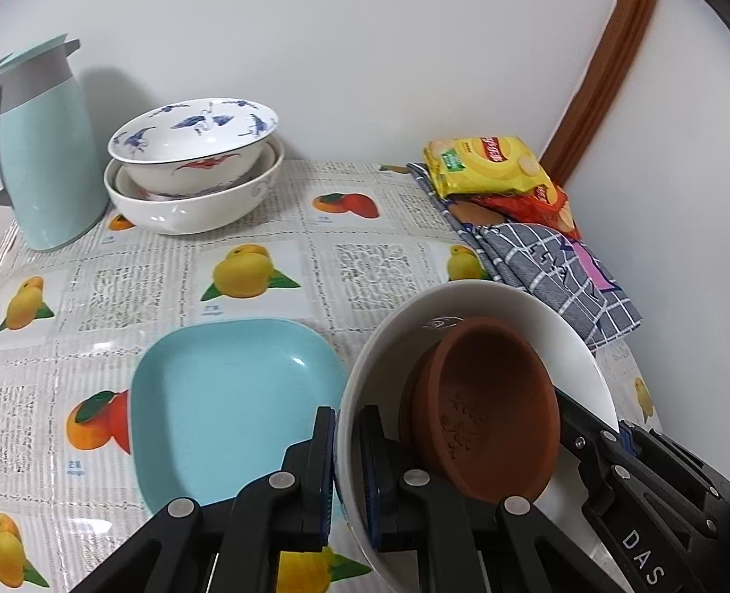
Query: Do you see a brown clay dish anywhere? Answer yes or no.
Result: yes
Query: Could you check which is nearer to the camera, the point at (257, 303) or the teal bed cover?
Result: not in view
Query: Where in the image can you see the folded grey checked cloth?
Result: (558, 266)
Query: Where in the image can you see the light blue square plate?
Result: (229, 399)
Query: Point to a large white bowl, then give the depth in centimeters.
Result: (520, 314), 13.0 centimeters
